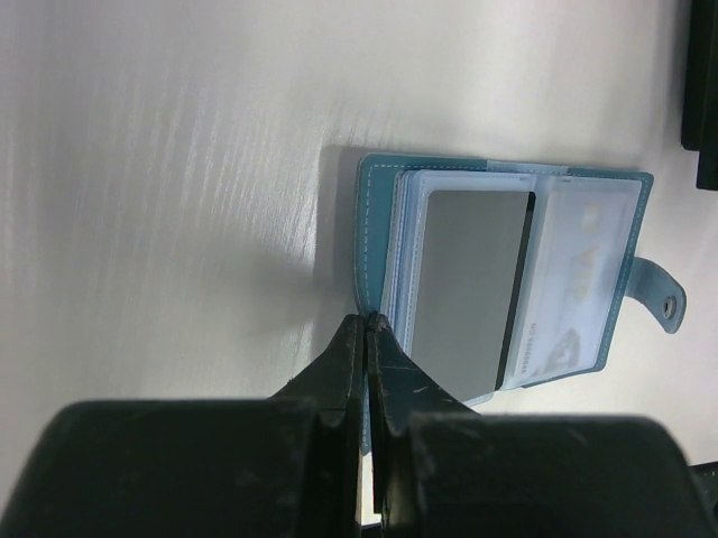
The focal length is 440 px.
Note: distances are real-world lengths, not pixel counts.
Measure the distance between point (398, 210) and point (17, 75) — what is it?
104mm

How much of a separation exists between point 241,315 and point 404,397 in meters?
0.079

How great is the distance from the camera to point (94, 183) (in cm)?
11.3

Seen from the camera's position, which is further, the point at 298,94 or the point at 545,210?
the point at 545,210

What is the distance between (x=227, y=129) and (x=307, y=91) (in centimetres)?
2.7

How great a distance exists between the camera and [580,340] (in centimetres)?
21.1

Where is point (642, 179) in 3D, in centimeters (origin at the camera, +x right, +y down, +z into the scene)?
(12.6, -4.1, 19.8)

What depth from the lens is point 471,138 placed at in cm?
16.0

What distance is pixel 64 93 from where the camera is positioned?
4.14 inches

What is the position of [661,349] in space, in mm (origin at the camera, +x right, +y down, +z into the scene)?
(180, 48, 264)

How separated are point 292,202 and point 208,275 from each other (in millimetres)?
34

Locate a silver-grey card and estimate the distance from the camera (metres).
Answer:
(466, 286), 0.168 metres

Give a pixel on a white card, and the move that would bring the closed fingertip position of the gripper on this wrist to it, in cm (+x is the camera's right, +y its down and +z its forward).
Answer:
[585, 280], offset (10.0, -1.4, 5.1)

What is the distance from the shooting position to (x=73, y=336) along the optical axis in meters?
0.122

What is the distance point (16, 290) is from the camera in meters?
0.113

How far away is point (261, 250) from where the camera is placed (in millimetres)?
139

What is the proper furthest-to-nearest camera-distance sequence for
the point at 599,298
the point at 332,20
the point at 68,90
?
the point at 599,298
the point at 332,20
the point at 68,90

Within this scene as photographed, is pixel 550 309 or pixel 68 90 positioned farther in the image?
pixel 550 309

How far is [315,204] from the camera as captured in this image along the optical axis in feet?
0.465
